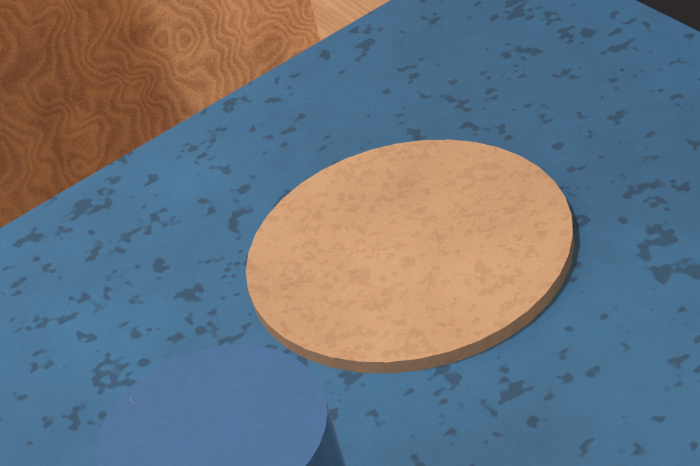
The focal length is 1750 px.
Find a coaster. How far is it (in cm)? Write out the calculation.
Location: (410, 256)
Edges: (249, 294), (571, 218)
Apparent size = √((571 − 249)² + (294 − 218)²) = 331 px
Real size ≈ 8.7 cm
Depth = focal length × real size ÷ apparent size = 1750 × 8.7 ÷ 331 = 46.0 cm
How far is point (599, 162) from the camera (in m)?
0.480
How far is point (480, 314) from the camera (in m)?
0.438
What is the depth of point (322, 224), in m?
0.476
